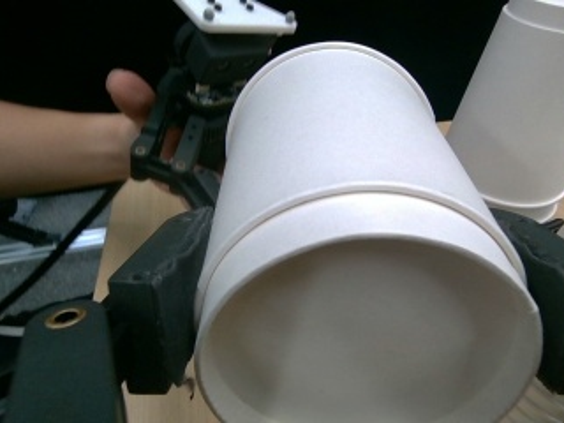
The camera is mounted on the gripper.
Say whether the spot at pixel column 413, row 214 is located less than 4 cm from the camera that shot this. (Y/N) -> N
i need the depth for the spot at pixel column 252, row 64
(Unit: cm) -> 25.2 cm
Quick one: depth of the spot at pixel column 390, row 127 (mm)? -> 83 mm
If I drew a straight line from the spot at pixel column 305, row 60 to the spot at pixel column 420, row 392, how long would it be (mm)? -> 105 mm
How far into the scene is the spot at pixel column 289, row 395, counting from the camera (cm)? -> 8.6 cm
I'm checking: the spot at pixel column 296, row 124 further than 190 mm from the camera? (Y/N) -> N
